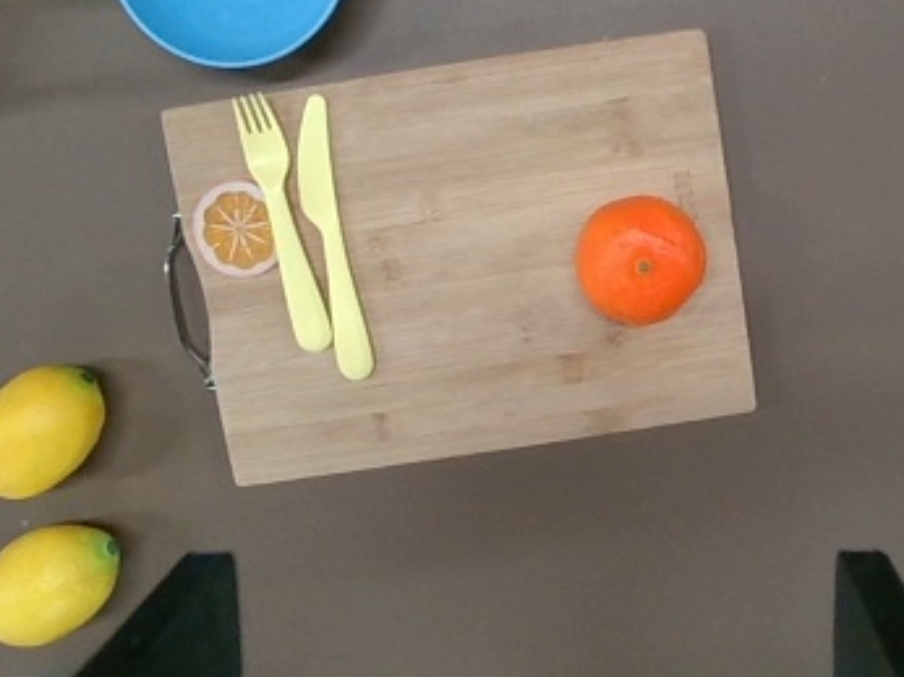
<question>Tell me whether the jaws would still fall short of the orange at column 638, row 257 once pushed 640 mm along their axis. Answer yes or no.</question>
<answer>No</answer>
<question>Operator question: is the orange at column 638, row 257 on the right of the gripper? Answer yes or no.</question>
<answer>Yes</answer>
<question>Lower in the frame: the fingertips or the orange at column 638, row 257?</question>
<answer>The fingertips</answer>
